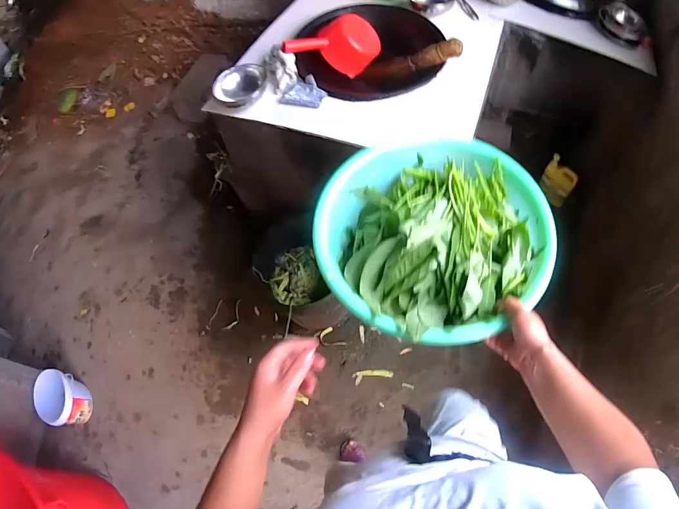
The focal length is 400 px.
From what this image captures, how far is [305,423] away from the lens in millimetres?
1302

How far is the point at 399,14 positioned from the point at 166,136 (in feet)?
4.695

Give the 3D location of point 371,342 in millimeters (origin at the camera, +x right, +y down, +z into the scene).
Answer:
(115, 322, 1425)

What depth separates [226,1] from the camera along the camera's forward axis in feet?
6.389

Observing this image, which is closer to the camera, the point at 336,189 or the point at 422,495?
the point at 422,495

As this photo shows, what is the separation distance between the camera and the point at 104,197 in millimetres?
1796

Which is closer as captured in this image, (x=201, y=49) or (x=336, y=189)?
(x=336, y=189)

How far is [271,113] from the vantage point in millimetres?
908

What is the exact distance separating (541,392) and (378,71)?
94.7 centimetres

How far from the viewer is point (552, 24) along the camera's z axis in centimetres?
100.6

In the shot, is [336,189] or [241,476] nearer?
[241,476]

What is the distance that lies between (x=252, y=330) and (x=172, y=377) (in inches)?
15.70

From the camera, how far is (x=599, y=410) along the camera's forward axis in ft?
1.132

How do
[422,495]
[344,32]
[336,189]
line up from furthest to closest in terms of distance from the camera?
1. [344,32]
2. [336,189]
3. [422,495]

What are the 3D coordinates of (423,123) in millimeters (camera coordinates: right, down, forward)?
(189, -307, 869)

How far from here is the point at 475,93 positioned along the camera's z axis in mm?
885

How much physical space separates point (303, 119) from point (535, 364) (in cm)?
72.3

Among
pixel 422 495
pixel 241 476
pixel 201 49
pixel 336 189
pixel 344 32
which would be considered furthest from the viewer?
pixel 201 49

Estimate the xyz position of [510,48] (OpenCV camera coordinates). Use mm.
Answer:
(541, -687, 1083)

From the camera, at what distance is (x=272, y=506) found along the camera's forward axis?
1.249 m

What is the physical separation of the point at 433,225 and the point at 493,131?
1232 mm

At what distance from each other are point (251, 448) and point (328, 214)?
1.213 ft

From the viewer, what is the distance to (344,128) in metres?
0.870
